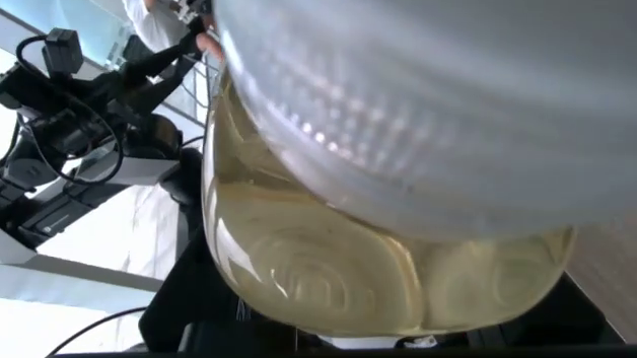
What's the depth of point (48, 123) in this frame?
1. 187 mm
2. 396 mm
2.
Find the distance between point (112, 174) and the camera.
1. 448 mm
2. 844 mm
1.
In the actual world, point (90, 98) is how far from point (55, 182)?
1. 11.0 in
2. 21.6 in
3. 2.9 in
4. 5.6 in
4.
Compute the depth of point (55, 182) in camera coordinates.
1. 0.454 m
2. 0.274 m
1.
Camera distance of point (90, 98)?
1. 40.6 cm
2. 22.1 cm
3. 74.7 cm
1.
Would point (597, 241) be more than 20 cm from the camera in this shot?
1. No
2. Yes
2.
